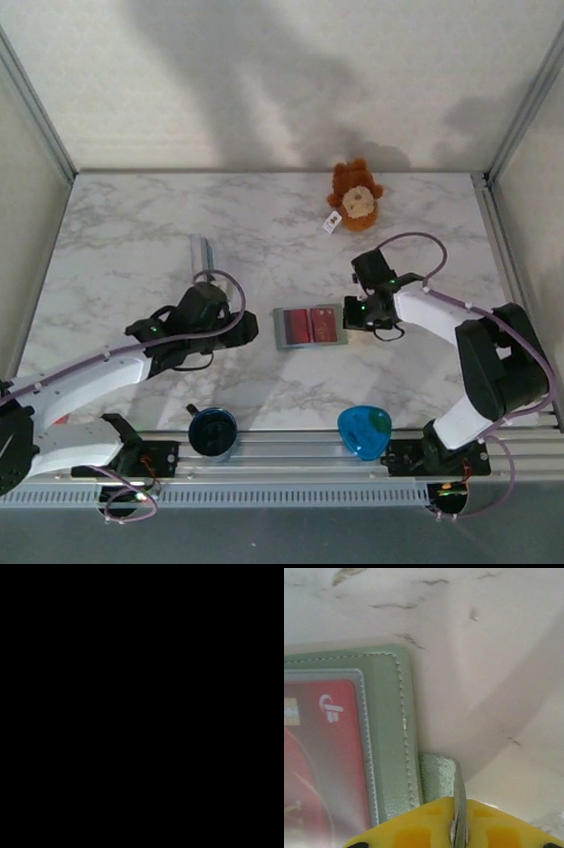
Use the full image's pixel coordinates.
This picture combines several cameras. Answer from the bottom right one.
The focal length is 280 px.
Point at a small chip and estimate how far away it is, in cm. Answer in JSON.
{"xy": [289, 707], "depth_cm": 10.7}
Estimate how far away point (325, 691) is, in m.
0.104
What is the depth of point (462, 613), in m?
0.094
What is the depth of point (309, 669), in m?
0.107
